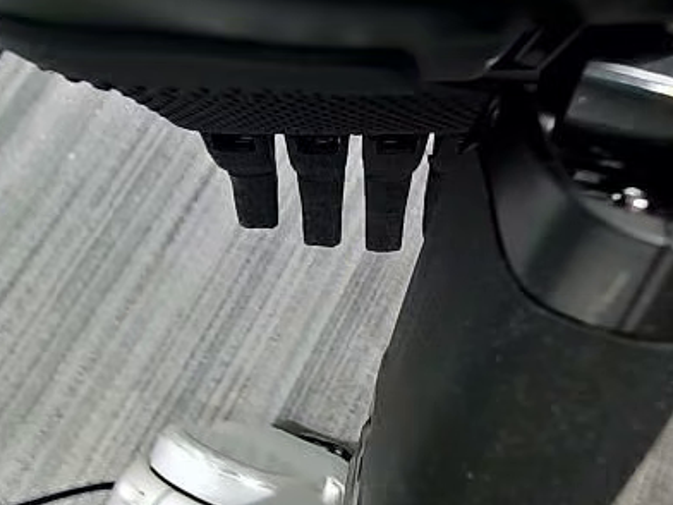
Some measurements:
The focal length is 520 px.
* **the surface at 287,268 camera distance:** 59.2 centimeters.
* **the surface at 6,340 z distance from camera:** 58.4 centimeters.
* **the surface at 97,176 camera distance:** 62.8 centimeters.
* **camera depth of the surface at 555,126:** 6.0 centimeters.
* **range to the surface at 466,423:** 6.7 centimeters.
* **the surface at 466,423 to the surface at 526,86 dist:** 4.3 centimeters.
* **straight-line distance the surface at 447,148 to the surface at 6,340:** 63.7 centimeters.
